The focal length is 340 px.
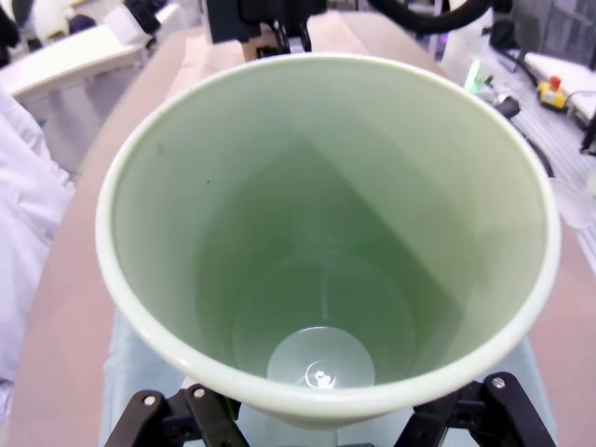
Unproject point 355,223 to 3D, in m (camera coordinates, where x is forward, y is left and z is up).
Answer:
(0.143, -0.024, 0.002)

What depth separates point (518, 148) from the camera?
7.7 centimetres

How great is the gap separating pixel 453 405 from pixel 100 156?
1.617ft

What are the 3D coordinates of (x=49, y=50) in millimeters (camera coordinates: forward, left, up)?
(1076, 1117, 803)

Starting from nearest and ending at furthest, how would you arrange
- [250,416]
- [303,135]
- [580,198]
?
1. [303,135]
2. [250,416]
3. [580,198]

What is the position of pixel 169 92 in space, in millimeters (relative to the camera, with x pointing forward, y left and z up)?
(525, 222, 235)

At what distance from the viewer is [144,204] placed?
87 millimetres

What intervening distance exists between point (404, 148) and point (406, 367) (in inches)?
3.72

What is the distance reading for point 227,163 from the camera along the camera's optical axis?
0.113 meters

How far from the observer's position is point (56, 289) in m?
0.280

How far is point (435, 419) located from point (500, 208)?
0.063 m

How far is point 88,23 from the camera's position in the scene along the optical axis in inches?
105.80

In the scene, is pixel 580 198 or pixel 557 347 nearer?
pixel 557 347

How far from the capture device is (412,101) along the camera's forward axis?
102mm

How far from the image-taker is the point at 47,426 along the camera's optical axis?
7.49 inches

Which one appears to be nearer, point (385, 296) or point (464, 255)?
point (464, 255)

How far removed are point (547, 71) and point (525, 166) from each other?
3.785 ft

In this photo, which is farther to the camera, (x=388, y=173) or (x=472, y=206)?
(x=388, y=173)

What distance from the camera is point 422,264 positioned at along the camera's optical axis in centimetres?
12.9

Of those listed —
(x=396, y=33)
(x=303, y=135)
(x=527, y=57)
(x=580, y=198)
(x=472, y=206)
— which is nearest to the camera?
(x=472, y=206)

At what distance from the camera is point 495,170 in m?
0.086

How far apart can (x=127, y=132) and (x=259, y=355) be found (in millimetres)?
428

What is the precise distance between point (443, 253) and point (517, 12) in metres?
4.077
